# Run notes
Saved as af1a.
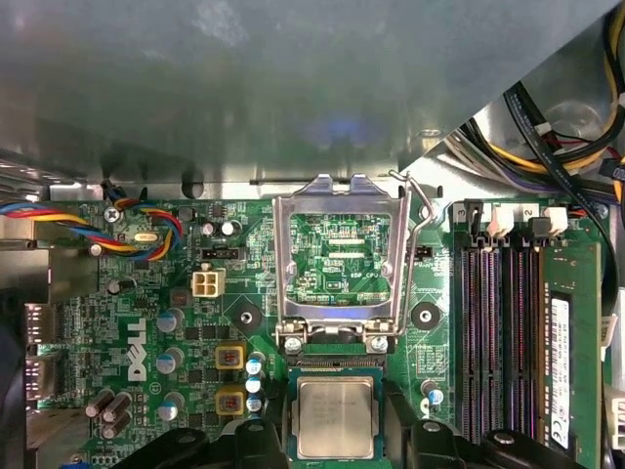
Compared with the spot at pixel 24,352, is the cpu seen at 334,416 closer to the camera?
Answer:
no
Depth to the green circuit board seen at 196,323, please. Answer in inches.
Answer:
About 6.4 inches from the camera.
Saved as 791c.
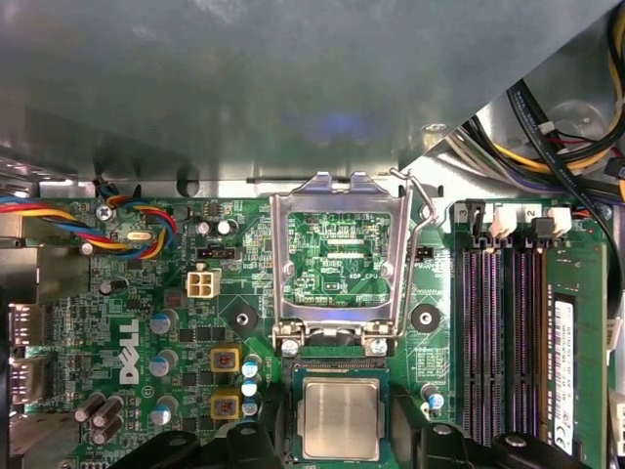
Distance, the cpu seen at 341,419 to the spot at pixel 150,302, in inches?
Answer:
That's roughly 3.5 inches.
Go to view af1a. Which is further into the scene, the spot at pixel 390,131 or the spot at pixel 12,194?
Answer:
I'd go with the spot at pixel 12,194.
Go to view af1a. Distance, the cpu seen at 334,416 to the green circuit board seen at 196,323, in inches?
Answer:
approx 2.7 inches
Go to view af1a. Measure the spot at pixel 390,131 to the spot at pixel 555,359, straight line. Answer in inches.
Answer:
roughly 4.5 inches
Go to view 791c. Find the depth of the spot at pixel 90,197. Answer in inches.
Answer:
Close to 6.2 inches.
